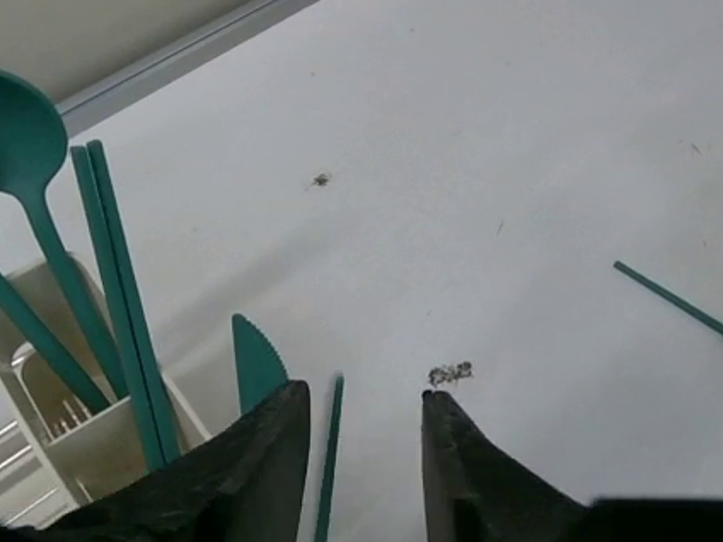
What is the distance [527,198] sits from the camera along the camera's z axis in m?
0.476

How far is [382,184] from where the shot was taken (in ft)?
1.583

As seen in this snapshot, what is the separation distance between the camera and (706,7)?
1.871ft

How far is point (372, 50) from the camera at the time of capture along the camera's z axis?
21.50 inches

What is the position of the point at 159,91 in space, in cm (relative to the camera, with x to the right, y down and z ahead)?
(-15.3, -13.6, 52.7)

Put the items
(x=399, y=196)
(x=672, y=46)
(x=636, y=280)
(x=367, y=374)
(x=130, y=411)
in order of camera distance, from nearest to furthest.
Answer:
(x=130, y=411) < (x=367, y=374) < (x=636, y=280) < (x=399, y=196) < (x=672, y=46)

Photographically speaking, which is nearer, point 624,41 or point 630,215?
point 630,215

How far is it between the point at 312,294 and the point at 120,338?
0.229 metres

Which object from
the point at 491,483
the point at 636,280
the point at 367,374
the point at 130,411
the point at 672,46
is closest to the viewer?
the point at 491,483

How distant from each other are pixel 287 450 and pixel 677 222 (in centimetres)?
42.0

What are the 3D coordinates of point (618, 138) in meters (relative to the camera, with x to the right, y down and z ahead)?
(0.192, -0.099, 0.502)

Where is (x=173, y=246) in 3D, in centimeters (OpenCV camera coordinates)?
(-12.6, -1.6, 45.9)

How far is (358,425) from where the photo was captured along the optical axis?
0.397 meters

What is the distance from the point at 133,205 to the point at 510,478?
431 millimetres

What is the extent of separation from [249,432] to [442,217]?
37.1 centimetres

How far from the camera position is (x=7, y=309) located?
0.240 metres

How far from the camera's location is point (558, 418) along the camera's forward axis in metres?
0.398

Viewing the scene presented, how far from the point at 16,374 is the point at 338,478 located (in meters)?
0.196

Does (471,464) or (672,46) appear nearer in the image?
(471,464)

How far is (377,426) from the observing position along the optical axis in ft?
1.302

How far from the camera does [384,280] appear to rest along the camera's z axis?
1.461 feet

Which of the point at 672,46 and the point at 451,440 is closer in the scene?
the point at 451,440

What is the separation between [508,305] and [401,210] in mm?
101
